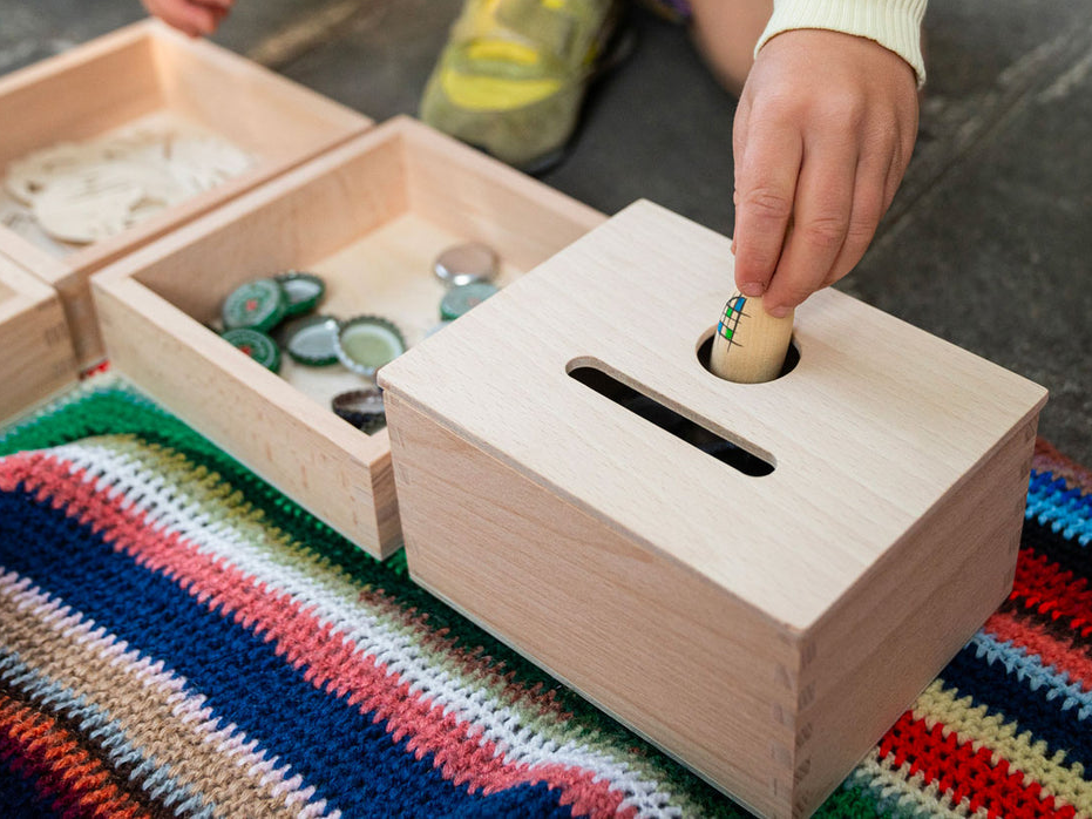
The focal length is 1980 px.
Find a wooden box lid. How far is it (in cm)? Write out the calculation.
Position in the image: (799, 420)
Edges: (422, 344), (967, 472)
Apparent size = sqrt((967 - 422)^2 + (472 - 344)^2) = 560 px
Real size: about 20.8 cm
Depth = focal length * real size / apparent size = 1980 * 20.8 / 560 = 73.5 cm
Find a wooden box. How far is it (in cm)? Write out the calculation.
Position in the image: (364, 273)
Edges: (177, 412), (502, 164)
Apparent size = sqrt((502 - 177)^2 + (412 - 164)^2) = 409 px
Real size: about 19.0 cm
Depth = focal length * real size / apparent size = 1980 * 19.0 / 409 = 92.0 cm
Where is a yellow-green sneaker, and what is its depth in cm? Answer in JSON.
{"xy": [524, 54], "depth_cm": 106.9}
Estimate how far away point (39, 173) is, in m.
1.003
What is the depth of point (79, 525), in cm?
83.3
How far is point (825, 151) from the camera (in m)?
0.749
